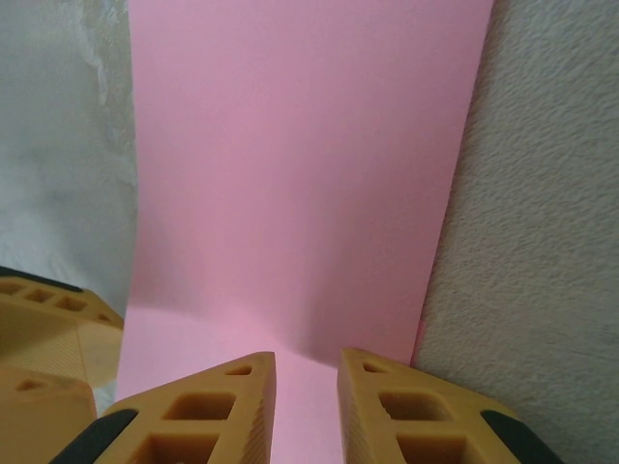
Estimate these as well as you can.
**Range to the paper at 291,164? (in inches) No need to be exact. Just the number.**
3

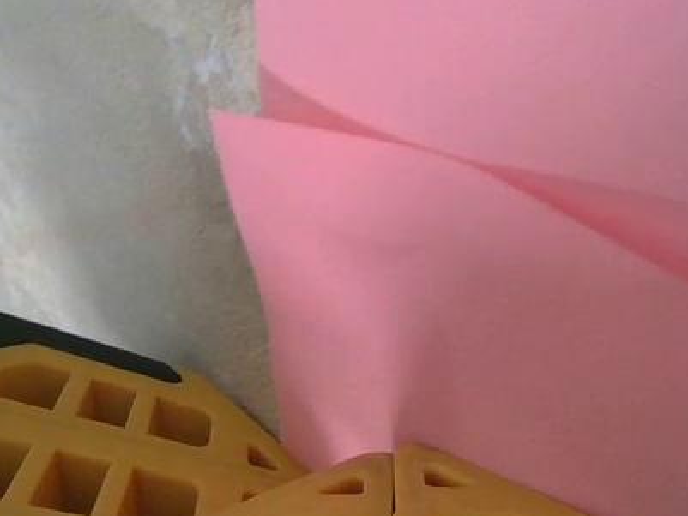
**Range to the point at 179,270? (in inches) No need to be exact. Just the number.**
5

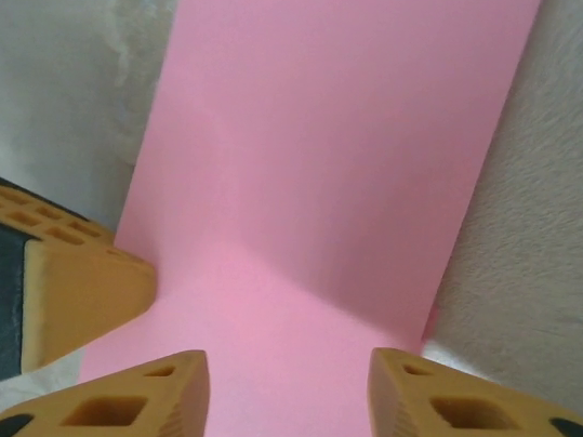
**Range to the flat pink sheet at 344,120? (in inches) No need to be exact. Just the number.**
4

